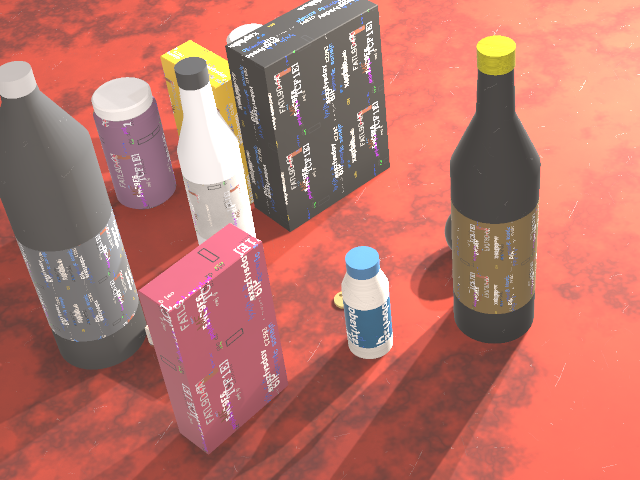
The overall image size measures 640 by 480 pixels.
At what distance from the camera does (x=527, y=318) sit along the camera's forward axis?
1017 millimetres

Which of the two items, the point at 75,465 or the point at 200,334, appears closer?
the point at 200,334

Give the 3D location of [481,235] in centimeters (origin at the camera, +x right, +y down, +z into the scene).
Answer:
(13.8, -0.4, 93.5)

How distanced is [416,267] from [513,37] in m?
0.437

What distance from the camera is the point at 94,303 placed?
39.12 inches

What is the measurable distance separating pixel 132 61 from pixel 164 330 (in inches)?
26.45

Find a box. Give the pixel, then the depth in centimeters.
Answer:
(311,107), 109.6 centimeters

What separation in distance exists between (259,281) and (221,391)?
0.340 feet

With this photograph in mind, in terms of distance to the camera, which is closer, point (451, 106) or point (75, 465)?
point (75, 465)

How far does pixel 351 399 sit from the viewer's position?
0.990 metres

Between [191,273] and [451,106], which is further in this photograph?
[451,106]

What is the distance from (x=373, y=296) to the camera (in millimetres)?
972

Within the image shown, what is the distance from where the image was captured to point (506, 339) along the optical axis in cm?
101.9

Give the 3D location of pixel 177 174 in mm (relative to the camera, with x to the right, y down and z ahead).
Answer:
(-164, -75, 1260)

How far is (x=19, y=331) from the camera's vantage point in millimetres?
1097

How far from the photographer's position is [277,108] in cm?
106.4

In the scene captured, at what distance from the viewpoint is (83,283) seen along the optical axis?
975 mm

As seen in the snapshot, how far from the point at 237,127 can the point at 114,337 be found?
0.258 meters
